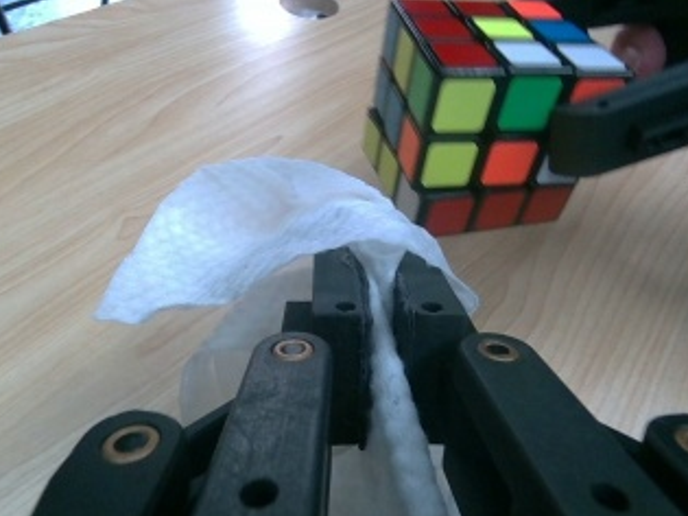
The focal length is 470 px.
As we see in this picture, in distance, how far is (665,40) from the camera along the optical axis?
18.0 cm

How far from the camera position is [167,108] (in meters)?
0.282

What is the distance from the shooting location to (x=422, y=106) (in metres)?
0.129

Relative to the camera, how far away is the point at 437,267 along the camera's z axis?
0.314ft

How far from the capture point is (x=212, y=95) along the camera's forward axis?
29.7 cm

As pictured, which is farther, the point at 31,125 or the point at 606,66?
the point at 31,125

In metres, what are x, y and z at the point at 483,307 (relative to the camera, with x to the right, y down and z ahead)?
(0.067, 0.024, 0.231)

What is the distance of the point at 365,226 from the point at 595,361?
0.176 meters

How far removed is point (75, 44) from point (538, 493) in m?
0.367

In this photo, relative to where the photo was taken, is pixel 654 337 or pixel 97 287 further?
pixel 654 337

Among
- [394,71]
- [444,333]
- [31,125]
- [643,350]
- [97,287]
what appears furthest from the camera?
[31,125]

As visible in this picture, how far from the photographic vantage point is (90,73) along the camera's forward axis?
29.2cm

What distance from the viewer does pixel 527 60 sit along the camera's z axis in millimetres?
124

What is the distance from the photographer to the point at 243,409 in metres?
0.059

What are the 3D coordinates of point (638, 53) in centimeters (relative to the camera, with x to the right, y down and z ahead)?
(10.9, -7.6, 17.9)

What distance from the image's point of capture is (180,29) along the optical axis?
33.7cm

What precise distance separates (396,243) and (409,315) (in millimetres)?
21

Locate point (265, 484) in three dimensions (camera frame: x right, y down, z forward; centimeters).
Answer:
(-0.8, 2.4, 5.0)

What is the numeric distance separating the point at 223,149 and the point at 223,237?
0.160m

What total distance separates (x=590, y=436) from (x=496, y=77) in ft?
0.304

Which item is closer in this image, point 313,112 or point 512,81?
point 512,81

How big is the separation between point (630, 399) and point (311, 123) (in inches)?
8.76

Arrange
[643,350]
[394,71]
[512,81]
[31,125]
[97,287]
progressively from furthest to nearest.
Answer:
[31,125], [643,350], [97,287], [394,71], [512,81]
